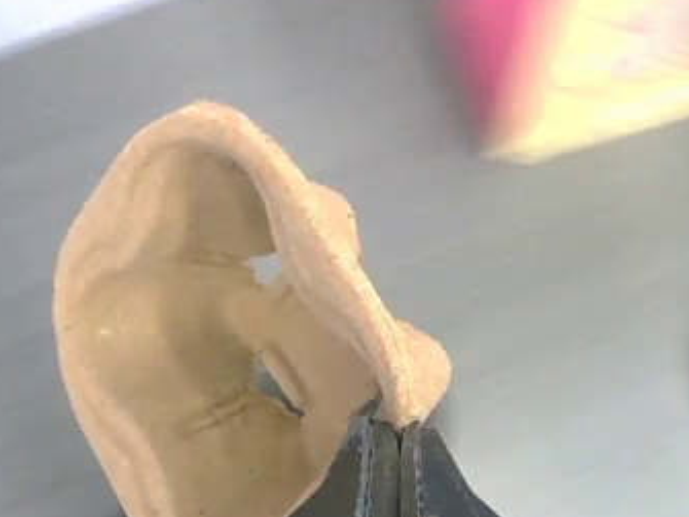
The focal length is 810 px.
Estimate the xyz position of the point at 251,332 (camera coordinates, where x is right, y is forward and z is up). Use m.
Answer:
(-0.021, 0.184, -0.017)

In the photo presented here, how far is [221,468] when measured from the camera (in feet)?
0.609

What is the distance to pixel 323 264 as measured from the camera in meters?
0.145

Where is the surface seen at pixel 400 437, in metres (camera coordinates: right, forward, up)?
(0.009, 0.130, -0.029)

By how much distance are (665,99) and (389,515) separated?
1.512 feet

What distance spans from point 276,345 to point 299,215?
4.3cm

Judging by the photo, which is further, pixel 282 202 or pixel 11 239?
pixel 11 239

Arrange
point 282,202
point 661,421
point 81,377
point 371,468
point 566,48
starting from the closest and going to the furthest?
point 371,468 < point 282,202 < point 81,377 < point 566,48 < point 661,421

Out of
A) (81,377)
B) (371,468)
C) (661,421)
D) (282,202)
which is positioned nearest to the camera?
(371,468)

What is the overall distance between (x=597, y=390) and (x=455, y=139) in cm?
18.3

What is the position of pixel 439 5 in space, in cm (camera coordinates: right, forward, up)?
(6.4, 55.3, 16.8)

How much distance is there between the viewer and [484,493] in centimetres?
46.6

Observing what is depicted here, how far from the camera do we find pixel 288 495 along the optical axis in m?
0.184

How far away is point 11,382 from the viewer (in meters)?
0.504

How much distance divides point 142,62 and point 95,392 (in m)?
0.406

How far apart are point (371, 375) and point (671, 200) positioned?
40.9cm

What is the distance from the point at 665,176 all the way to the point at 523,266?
0.366 feet

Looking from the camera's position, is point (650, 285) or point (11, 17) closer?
point (650, 285)

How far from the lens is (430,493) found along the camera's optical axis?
101 millimetres

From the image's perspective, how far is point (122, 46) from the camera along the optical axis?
55.9 cm

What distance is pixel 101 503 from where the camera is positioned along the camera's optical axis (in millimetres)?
480

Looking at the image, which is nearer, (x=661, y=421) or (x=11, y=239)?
(x=661, y=421)

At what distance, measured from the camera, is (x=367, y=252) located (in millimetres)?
510
